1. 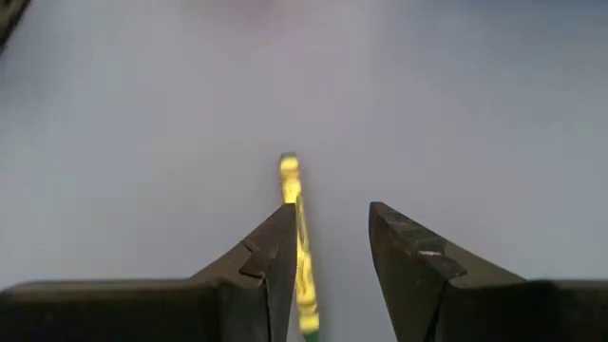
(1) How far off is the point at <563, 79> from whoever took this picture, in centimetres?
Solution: 17.1 centimetres
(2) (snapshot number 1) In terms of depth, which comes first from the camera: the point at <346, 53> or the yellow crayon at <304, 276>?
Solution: The yellow crayon at <304, 276>
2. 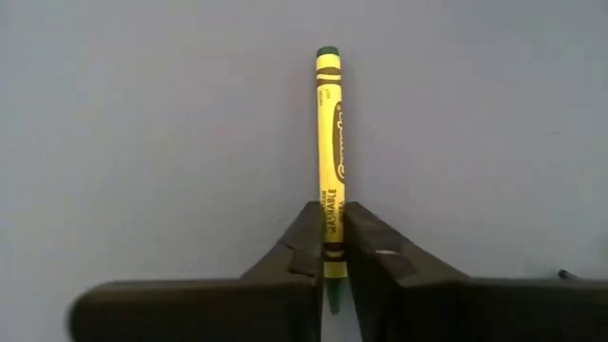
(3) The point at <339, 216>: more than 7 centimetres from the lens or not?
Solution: Yes
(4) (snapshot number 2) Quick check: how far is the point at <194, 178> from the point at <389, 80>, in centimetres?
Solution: 7.4 centimetres
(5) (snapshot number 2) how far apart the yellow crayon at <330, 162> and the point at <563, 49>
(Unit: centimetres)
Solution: 8.7 centimetres
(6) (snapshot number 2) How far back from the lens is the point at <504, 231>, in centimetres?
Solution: 9.6 centimetres
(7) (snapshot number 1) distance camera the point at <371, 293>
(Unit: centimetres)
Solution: 14.1 centimetres
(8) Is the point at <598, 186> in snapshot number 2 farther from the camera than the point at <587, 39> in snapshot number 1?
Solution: No
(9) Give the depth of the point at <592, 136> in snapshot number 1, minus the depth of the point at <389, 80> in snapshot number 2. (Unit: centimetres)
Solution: 5.6 centimetres
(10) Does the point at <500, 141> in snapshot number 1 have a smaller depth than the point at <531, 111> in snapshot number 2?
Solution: No
